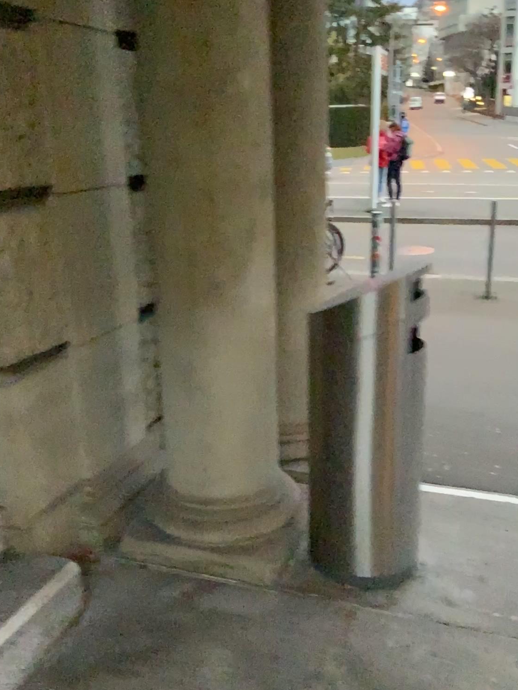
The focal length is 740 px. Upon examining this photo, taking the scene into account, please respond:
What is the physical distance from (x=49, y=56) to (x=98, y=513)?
1522 mm

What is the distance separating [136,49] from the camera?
254 centimetres

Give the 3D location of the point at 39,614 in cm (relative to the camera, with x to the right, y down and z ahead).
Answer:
(-62, 76, 206)

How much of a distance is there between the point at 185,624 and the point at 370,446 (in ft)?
2.56

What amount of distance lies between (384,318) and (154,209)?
0.81 meters

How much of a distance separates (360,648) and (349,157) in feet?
6.01

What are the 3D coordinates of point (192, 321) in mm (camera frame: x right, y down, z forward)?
(-212, -76, 2368)

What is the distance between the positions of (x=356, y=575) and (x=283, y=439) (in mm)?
512

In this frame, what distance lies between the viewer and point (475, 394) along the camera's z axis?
183 inches

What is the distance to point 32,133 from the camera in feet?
7.14

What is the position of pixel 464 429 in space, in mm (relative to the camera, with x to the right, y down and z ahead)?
(1138, 467, 4104)

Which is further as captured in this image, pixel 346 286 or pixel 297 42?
pixel 346 286

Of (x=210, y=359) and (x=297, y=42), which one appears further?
(x=297, y=42)

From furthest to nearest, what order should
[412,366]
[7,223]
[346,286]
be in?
[346,286]
[412,366]
[7,223]

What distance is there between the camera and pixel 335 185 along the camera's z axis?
2933mm

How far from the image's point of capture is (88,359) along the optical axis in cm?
258

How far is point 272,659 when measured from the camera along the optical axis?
2.08 m

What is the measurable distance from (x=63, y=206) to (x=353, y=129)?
1233 millimetres

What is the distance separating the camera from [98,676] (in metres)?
2.01

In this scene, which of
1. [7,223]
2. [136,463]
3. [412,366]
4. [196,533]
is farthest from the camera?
[136,463]

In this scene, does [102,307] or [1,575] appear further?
[102,307]

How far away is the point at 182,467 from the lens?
2.56m

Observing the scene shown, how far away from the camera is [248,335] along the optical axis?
2360 millimetres
